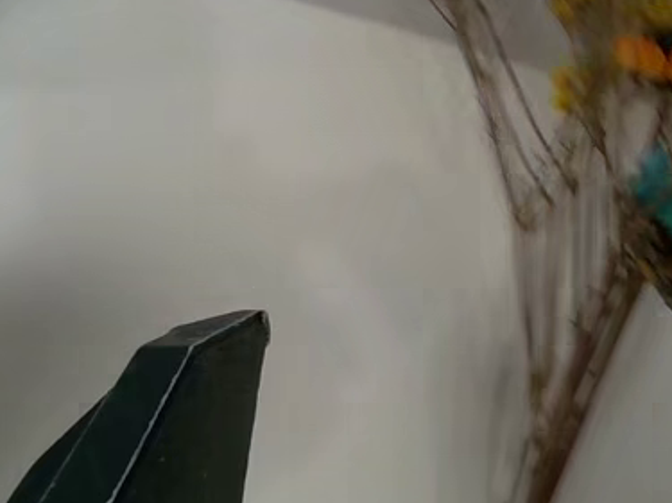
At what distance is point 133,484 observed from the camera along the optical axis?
0.206 ft

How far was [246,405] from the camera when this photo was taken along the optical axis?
9.5 cm

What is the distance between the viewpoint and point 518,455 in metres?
0.188

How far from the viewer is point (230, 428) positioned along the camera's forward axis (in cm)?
8.7

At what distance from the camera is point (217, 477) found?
81 mm

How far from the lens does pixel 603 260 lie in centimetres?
20.9

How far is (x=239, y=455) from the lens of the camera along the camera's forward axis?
90mm
